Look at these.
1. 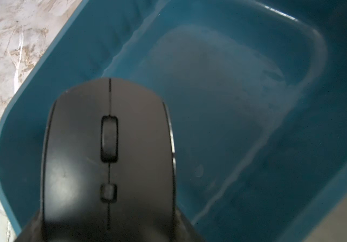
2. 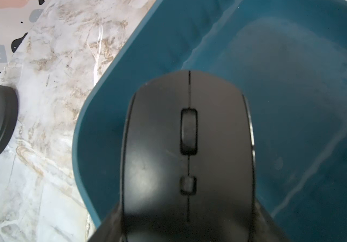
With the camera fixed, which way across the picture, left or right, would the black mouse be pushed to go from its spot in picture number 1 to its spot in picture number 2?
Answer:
right
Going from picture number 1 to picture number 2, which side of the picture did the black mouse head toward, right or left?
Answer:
right
